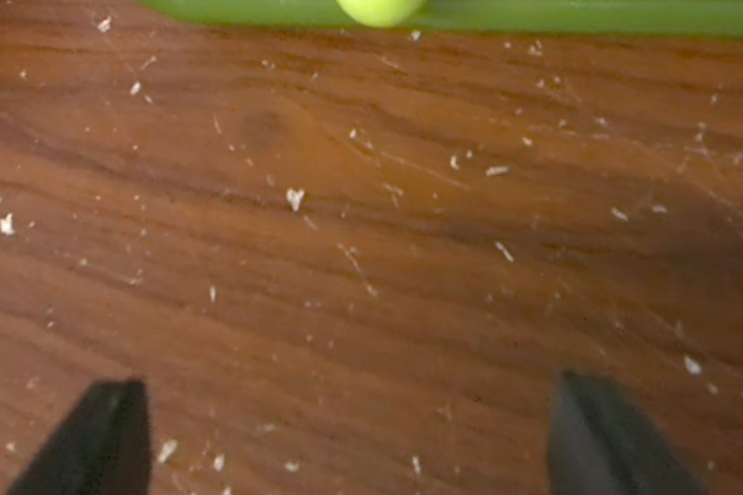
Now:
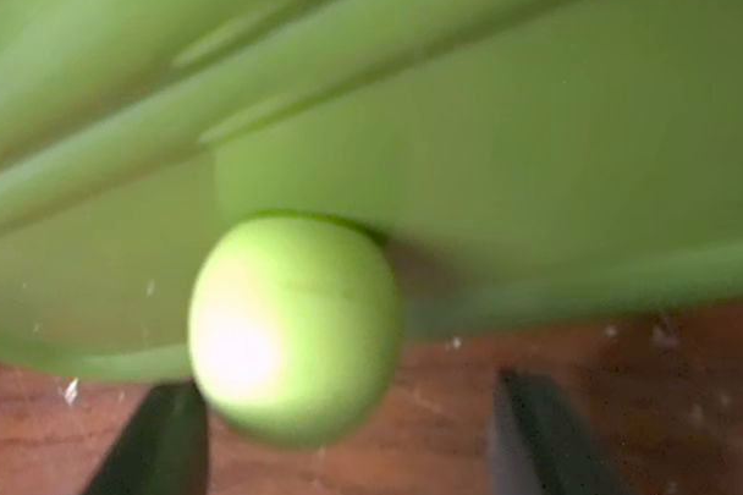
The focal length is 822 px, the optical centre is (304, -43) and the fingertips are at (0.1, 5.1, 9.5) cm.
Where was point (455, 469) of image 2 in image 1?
[402, 96]
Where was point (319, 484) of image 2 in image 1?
[308, 92]
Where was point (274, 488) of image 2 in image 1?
[276, 91]
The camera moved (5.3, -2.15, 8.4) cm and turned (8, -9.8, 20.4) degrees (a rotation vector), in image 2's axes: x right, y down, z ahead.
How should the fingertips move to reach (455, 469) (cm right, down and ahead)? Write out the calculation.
In image 1: (402, 96)
Lens distortion: small
Without the rotation = (402, 96) rotated by (-8, 9.8, -20.4) degrees = (619, 151)
Parallax in y = 151 − 469 = -318 px
Pixels from centre = 151 − (-43) = 194 px
Depth = (focal length × move down − pixels from centre × move ahead) ÷ parallax = (822 × (-2.15) − 194 × 8.4) ÷ (-318) = (-1767.3 − 1629.6) ÷ (-318) = -3396.9 ÷ (-318) = 10.7 cm
Right of the camera ≈ 1.9 cm
Down from the camera ≈ 6.2 cm
Offset = (right, down, depth) − fingertips = (1.9, 6.2, 10.7) − (0.1, 5.1, 9.5) = (1.8, 1.1, 1.2) cm
Between the fingers? maybe
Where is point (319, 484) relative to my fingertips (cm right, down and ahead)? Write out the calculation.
In image 1: (308, 92)
Lens distortion: small
Without the rotation = (308, 92) rotated by (-8, 9.8, -20.4) degrees = (521, 179)
Parallax in y = 179 − 484 = -305 px
Pixels from centre = 179 − (-43) = 222 px
Depth = (focal length × move down − pixels from centre × move ahead) ÷ parallax = (822 × (-2.15) − 222 × 8.4) ÷ (-305) = (-1767.3 − 1864.8) ÷ (-305) = -3632.1 ÷ (-305) = 11.9 cm
Right of the camera ≈ 0.2 cm
Down from the camera ≈ 7.1 cm
Offset = (right, down, depth) − fingertips = (0.2, 7.1, 11.9) − (0.1, 5.1, 9.5) = (0.1, 2.0, 2.4) cm
Between the fingers? no
